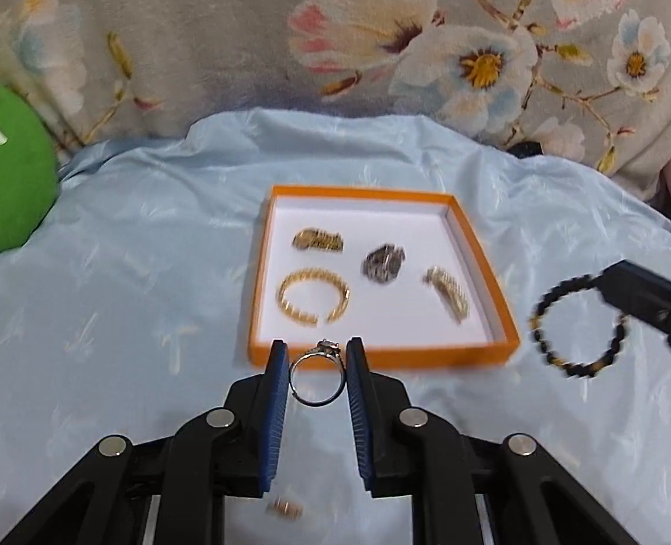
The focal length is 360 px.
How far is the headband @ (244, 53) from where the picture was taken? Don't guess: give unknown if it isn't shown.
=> unknown
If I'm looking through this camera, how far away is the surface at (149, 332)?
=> Around 0.260 m.
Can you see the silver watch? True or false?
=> True.
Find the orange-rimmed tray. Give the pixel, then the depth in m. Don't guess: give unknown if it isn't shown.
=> (481, 265), 0.328 m
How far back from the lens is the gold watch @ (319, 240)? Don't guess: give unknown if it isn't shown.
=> Around 0.350 m.
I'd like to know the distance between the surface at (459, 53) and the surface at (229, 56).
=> Around 0.295 m.
